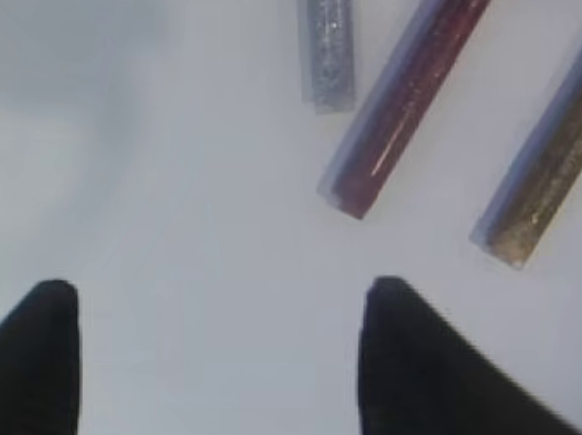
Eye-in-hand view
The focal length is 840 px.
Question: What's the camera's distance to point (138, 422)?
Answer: About 30.3 cm.

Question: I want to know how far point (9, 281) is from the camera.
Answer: About 28.8 cm.

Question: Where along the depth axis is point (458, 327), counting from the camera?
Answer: About 30.6 cm.

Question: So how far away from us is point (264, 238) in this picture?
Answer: About 29.3 cm.

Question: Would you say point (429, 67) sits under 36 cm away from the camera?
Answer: Yep.

